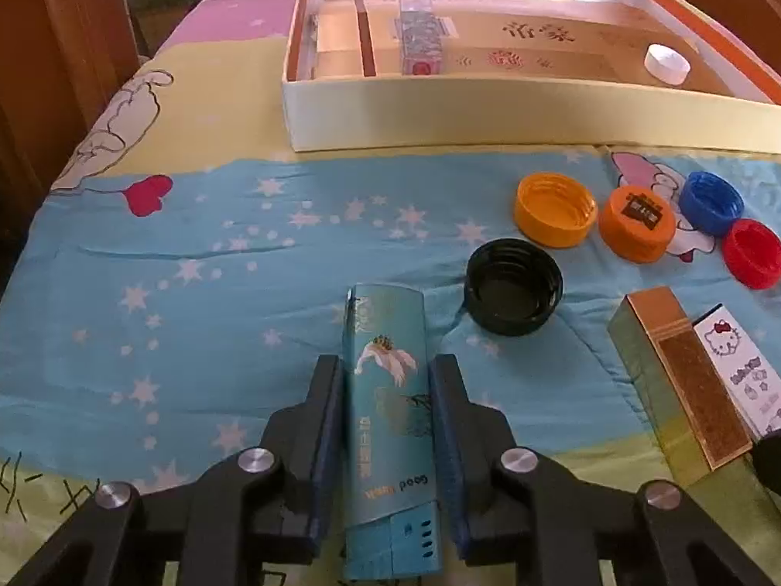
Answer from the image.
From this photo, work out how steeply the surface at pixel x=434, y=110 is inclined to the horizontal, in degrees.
89 deg

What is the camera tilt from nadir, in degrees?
36 deg

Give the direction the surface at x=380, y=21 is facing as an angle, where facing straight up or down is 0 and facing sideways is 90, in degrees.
1 deg

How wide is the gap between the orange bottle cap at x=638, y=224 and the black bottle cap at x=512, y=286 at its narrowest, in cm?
3 centimetres

